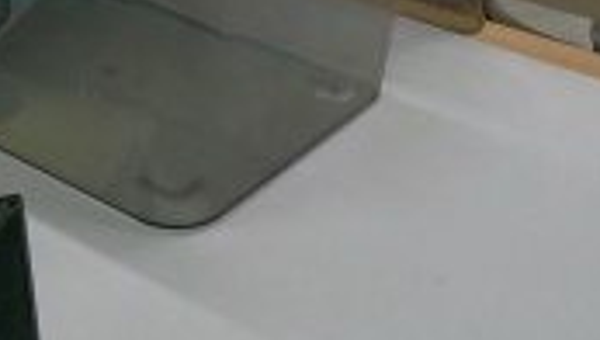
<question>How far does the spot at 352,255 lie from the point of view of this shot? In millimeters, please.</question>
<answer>I'd estimate 266mm.</answer>
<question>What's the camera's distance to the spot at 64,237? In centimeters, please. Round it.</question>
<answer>It's 26cm away.</answer>
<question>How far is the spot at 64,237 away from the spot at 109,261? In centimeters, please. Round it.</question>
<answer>Close to 2cm.</answer>
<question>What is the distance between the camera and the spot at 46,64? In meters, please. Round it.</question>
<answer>Close to 0.26m.</answer>
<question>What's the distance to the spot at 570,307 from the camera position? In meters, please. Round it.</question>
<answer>The spot at 570,307 sits about 0.25m away.</answer>
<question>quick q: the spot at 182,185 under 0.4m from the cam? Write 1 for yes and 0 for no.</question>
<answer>1</answer>
